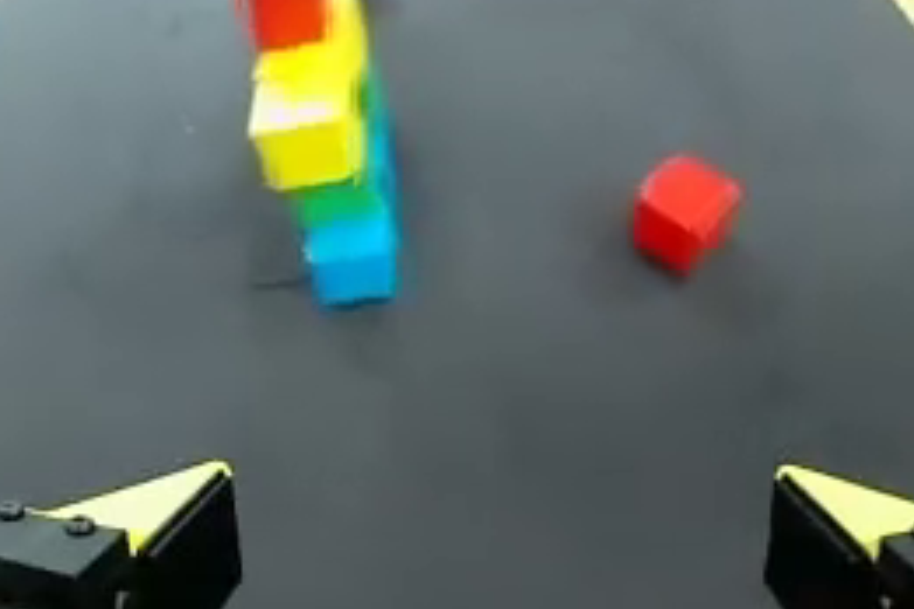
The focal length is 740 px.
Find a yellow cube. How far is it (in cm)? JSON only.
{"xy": [306, 131], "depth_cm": 25.5}
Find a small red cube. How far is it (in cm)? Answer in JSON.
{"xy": [688, 201], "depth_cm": 29.9}
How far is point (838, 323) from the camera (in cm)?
28.7
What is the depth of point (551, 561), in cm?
23.7
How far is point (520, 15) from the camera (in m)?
0.433
